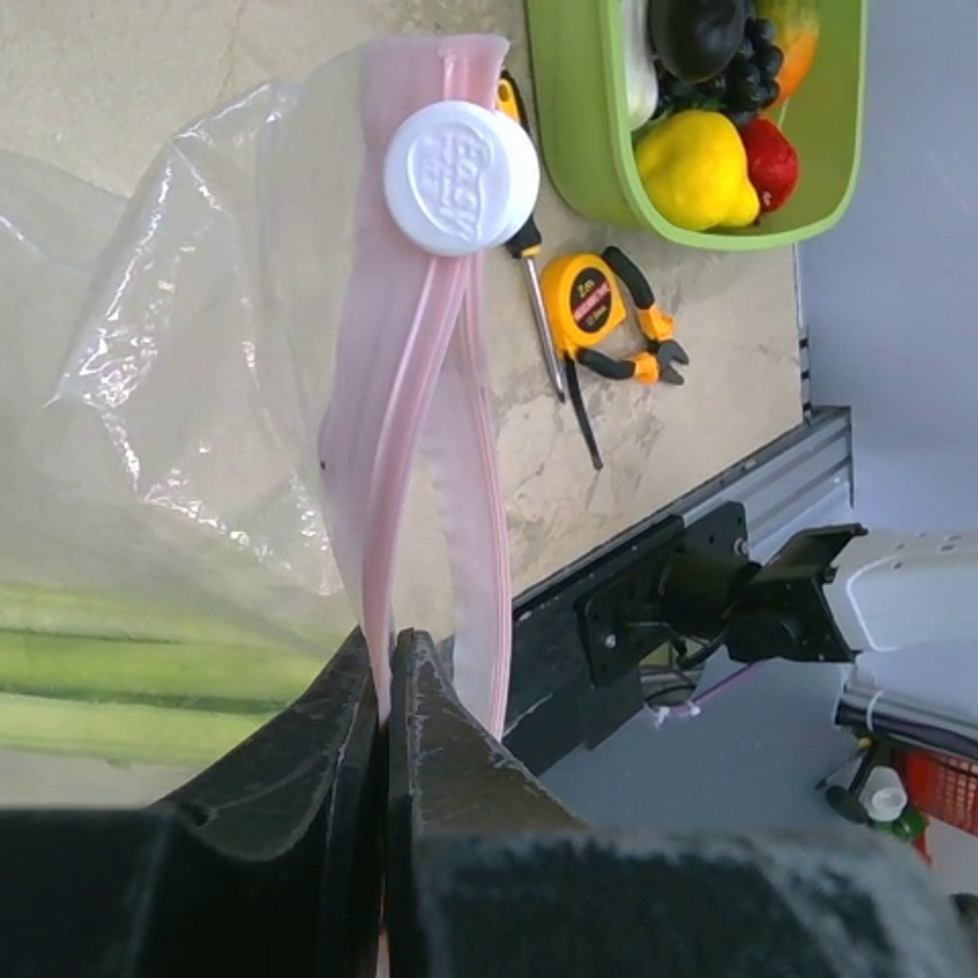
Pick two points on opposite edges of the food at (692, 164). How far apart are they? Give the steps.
True size ≈ 7.1 cm
Edge pixels: (679, 112), (709, 226)
Apparent size = sqrt((709 - 679)^2 + (226 - 112)^2) = 118 px
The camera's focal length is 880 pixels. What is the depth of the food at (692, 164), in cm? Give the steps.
Distance = focal length * true size / apparent size = 880 * 7.1 / 118 = 52.9 cm
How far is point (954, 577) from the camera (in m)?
0.461
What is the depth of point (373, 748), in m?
0.096
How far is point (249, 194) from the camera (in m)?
0.407
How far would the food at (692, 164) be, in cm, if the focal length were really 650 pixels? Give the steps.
Distance = focal length * true size / apparent size = 650 * 7.1 / 118 = 39.1 cm
